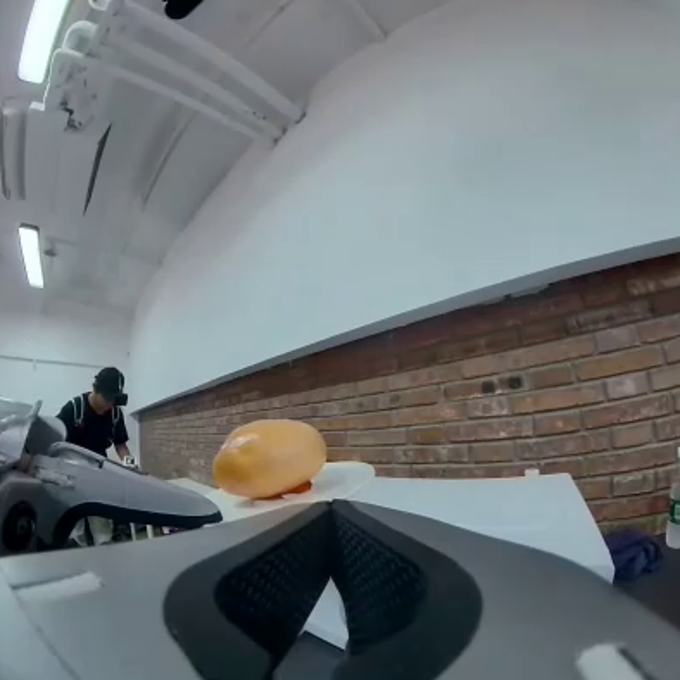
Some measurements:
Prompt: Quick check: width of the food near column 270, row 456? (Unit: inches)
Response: ~2 inches

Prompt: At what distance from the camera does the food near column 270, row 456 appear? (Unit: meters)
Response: ~0.18 meters

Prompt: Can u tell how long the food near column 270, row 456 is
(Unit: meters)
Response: ~0.09 meters

